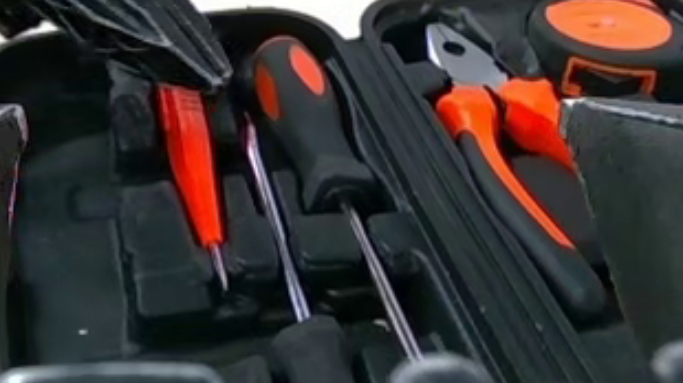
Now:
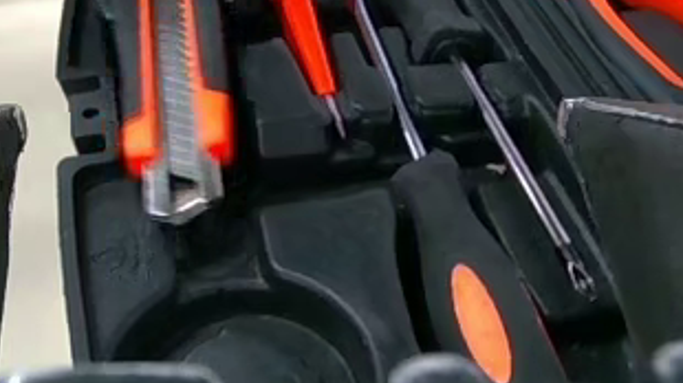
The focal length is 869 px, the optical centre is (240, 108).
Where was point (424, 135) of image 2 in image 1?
[309, 292]
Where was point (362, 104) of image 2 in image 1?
[246, 259]
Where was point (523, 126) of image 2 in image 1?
[409, 283]
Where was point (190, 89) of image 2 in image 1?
moved
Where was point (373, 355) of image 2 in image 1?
out of view
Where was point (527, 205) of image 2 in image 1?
hidden
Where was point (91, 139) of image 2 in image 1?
out of view
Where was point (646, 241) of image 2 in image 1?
on the gripper
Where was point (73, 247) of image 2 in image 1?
out of view
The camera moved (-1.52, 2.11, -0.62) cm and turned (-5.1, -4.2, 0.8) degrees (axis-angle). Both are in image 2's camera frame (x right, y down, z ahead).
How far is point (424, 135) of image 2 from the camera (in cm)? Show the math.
Match in image 1: (309, 292)
Lens distortion: small
With the camera's turn undone = (309, 292) rotated by (5.1, 4.2, -0.8) degrees = (374, 212)
Disparity in y = 212 − 135 = 77 px
Pixels from centre = 212 − 108 = 104 px
Depth = (focal length × move down − pixels from centre × move ahead) / disparity = (869 × 2.11 − 104 × (-0.62)) / 77 = (1833.59 − (-64.48)) / 77 = 1898.07 / 77 = 24.7 cm
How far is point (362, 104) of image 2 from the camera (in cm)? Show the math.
Match in image 1: (246, 259)
Lens distortion: small
With the camera's turn undone = (246, 259) rotated by (5.1, 4.2, -0.8) degrees = (311, 180)
Disparity in y = 180 − 104 = 76 px
Pixels from centre = 180 − 108 = 72 px
Depth = (focal length × move down − pixels from centre × move ahead) / disparity = (869 × 2.11 − 72 × (-0.62)) / 76 = (1833.59 − (-44.64)) / 76 = 1878.23 / 76 = 24.7 cm
